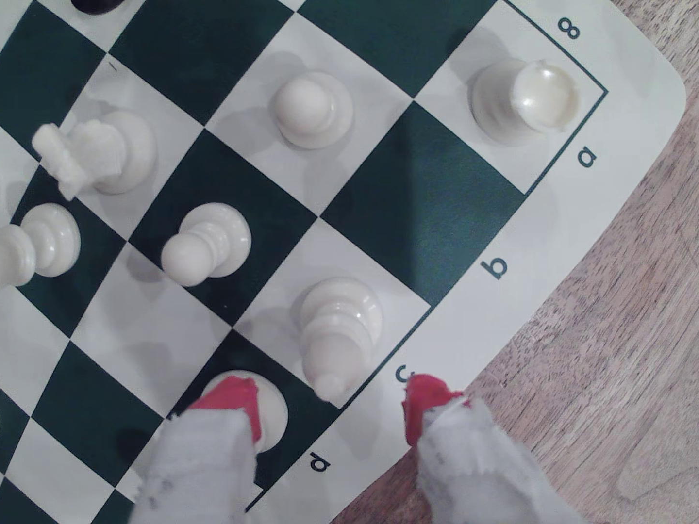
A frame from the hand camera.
From this vantage point, how far off is the spot at (336, 421)?
Answer: 16.0 cm.
Report the depth value at the spot at (639, 212).
Answer: Its depth is about 14.5 cm.
I want to know how far the spot at (654, 329) is from the camera.
Answer: Approximately 15.2 cm.
Estimate the true distance between the spot at (639, 212) and the spot at (336, 421).
Answer: I get 10.2 cm.
